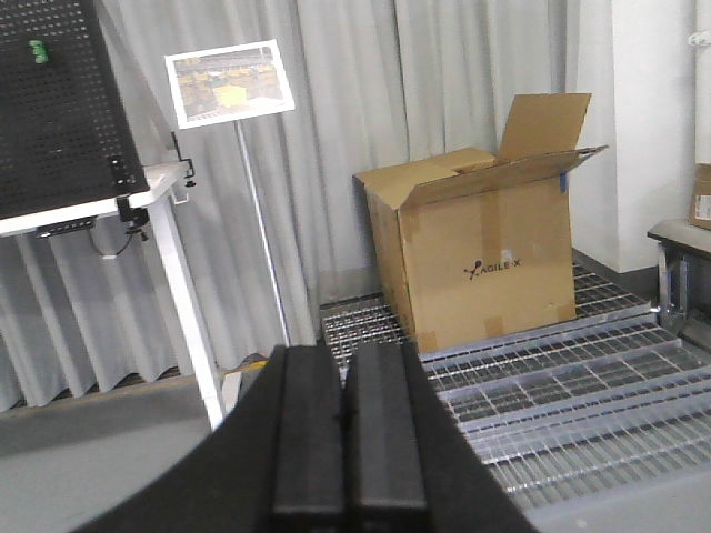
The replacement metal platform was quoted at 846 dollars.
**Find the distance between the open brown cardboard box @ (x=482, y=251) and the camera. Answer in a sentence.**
Seen from the camera, the open brown cardboard box @ (x=482, y=251) lies at a depth of 1.52 m.

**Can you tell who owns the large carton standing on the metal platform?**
No, the photo doesn't show that.

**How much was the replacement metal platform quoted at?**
The replacement metal platform was quoted at 846 dollars.

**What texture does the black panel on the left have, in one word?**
Perforated

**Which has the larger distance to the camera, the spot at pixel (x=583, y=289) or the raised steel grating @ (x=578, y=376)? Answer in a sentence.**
Of the spot at pixel (x=583, y=289) and the raised steel grating @ (x=578, y=376), the one with the larger depth is the spot at pixel (x=583, y=289).

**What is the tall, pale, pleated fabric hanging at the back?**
A curtain.

